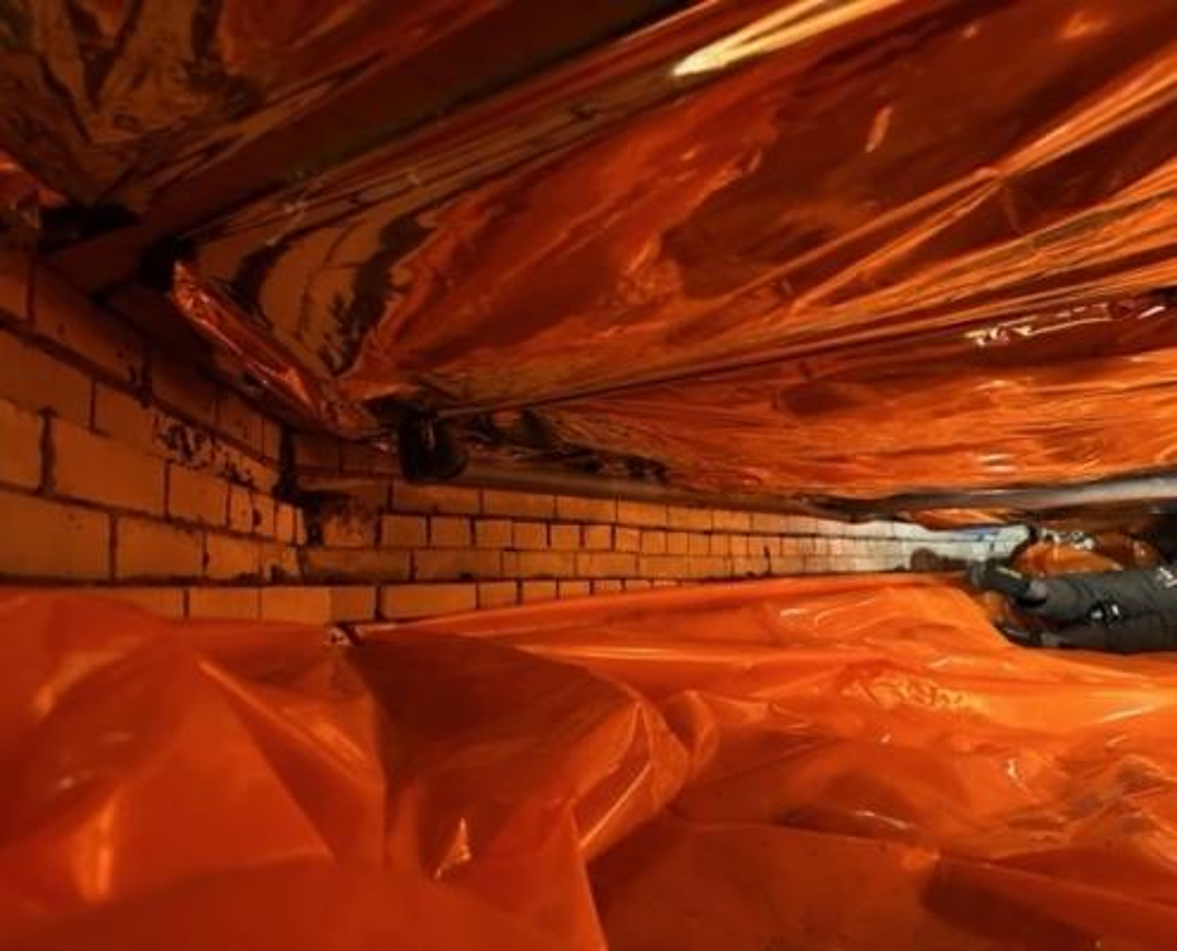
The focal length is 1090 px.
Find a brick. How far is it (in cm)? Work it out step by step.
Position in the image: (153, 429)
Edges: (96, 402), (215, 460)
Span in pixels = √((215 − 96)² + (460 − 402)²) = 132 px
Real span ≈ 14.0 cm
Depth = focal length × real span ÷ span in pixels = 1090 × 14.0 ÷ 132 = 115.6 cm
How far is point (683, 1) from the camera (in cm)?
69.4
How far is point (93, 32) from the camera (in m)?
0.71
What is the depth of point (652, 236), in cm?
92.9
